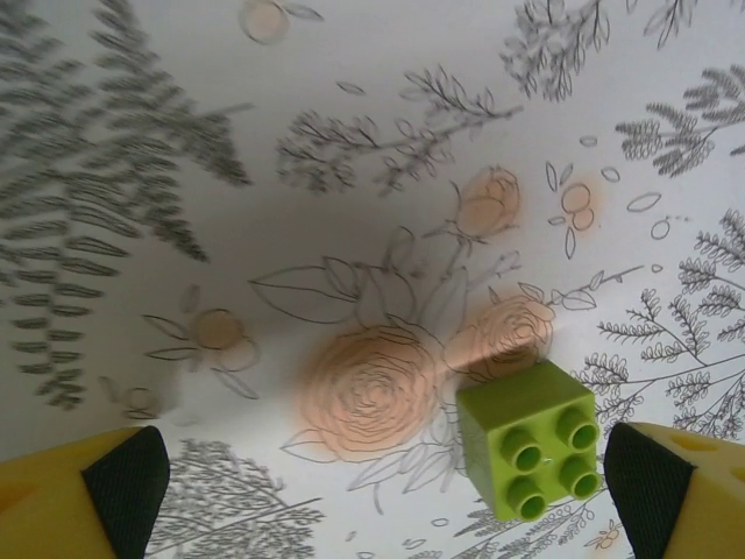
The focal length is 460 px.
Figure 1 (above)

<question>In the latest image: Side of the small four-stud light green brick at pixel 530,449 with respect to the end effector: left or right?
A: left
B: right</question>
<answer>B</answer>
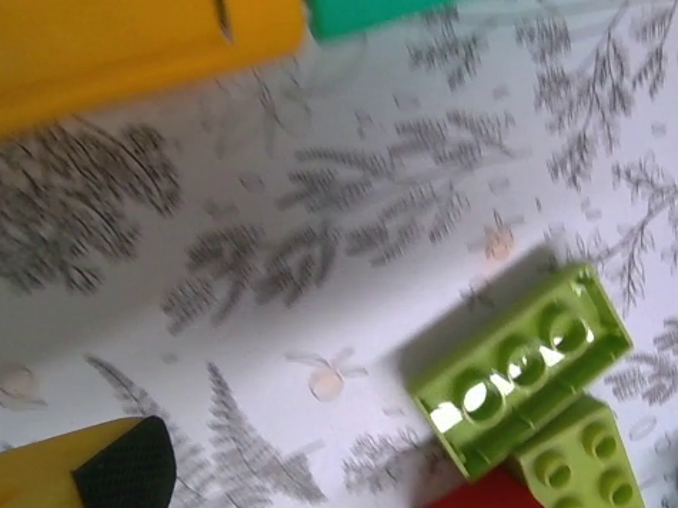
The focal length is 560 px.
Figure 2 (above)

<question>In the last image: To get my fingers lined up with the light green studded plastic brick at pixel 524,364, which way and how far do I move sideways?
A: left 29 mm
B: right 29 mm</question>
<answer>B</answer>
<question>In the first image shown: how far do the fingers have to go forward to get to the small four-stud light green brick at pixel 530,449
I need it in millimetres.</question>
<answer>15 mm</answer>
